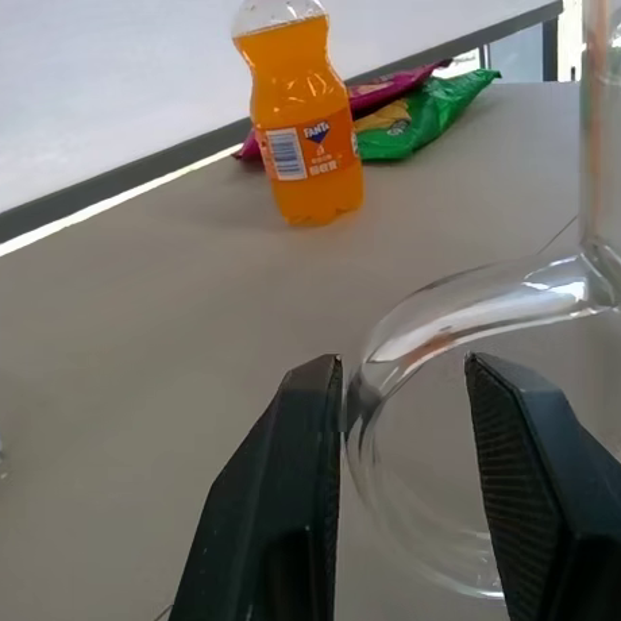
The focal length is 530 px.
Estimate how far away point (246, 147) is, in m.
0.547
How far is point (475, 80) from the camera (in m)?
0.549
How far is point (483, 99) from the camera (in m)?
0.586
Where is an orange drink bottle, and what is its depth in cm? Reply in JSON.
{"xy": [300, 101], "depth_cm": 34.4}
